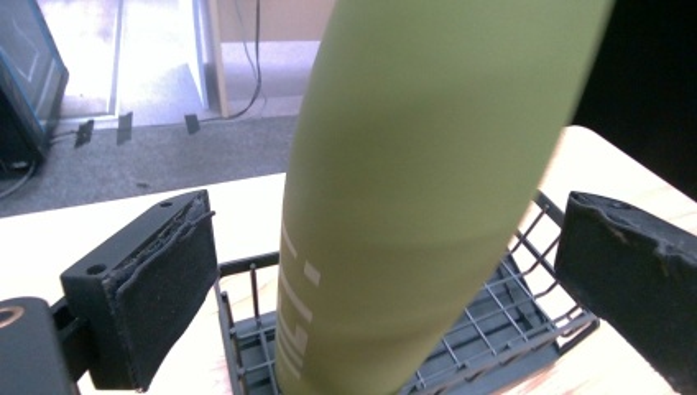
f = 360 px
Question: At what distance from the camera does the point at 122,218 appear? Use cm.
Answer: 32.0 centimeters

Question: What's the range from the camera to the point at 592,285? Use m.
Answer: 0.078 meters

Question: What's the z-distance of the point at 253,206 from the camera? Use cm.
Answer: 35.7 centimeters

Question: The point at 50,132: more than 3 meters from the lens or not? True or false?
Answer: False

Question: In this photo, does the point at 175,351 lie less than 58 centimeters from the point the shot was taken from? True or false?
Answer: True

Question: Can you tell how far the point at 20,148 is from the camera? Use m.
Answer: 1.094 meters

